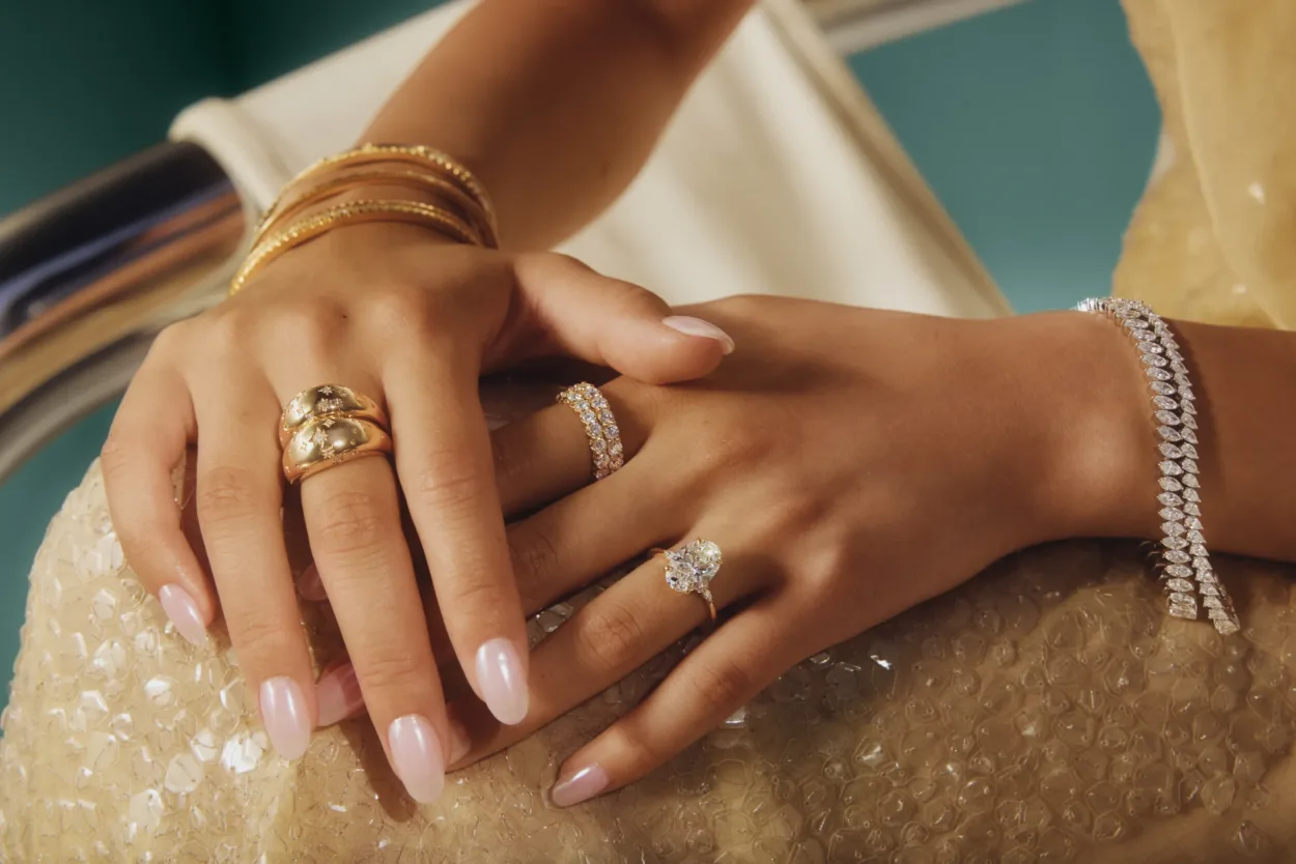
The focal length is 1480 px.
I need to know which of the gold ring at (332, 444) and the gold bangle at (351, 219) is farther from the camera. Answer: gold bangle
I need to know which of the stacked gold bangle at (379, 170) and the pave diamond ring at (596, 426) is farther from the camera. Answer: stacked gold bangle
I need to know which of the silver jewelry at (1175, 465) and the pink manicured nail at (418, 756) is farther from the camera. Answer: silver jewelry
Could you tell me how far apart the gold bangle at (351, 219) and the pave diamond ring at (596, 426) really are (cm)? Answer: 8.9
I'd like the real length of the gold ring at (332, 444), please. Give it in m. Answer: 0.019
